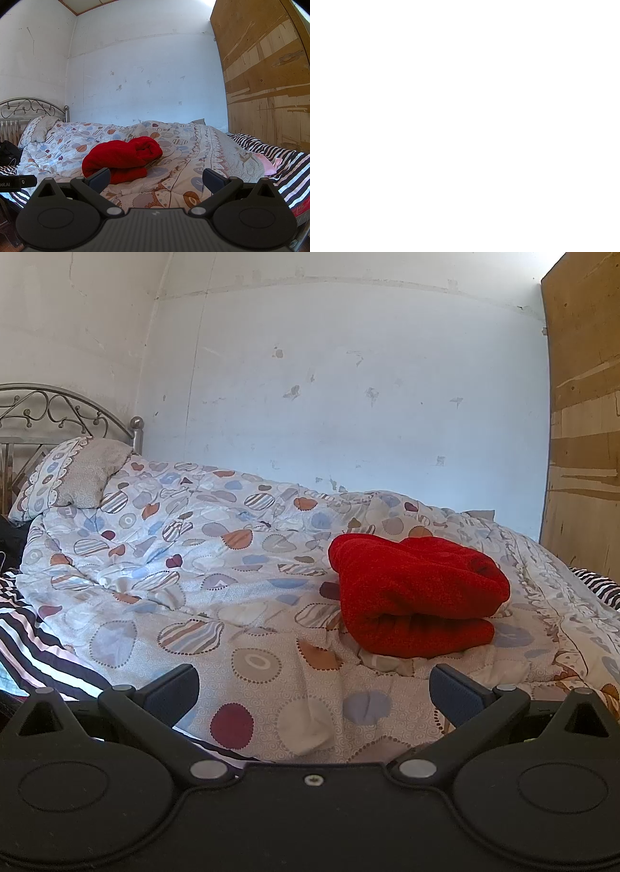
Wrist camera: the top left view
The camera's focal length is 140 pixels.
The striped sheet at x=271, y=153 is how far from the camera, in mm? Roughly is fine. 434 mm
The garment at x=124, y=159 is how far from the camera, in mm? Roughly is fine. 361 mm
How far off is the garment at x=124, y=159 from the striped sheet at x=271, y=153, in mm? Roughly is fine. 545 mm
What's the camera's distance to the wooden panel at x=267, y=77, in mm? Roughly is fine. 702 mm
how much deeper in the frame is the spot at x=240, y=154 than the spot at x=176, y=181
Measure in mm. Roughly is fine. 177 mm
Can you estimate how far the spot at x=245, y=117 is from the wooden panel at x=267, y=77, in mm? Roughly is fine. 515 mm
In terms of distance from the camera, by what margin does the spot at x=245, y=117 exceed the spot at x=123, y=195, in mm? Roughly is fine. 869 mm
